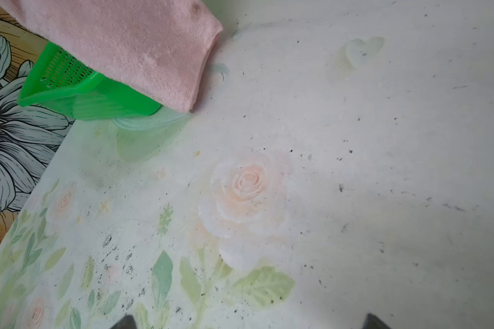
How far to go forward till I'm level with the green basket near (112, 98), in centimetres? Just the number.
=> 27.6
How far to go forward till I'm level with the pink towel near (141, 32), in centimetres? Just the number.
=> 26.3
The pink towel: how far above or below the gripper axis, as the wrist camera sees it, in centimetres? Just the number. Count up as positive.
=> 13.1
For the green basket, what's the left/right correction for the gripper, in centimetres? Just the number. Positive means right.
=> -18.4
In the gripper's frame of reference, is the green basket up or down from the jaws' axis, and how much, in centimetres? Just the number. Use signs: + is up.
=> 6.2
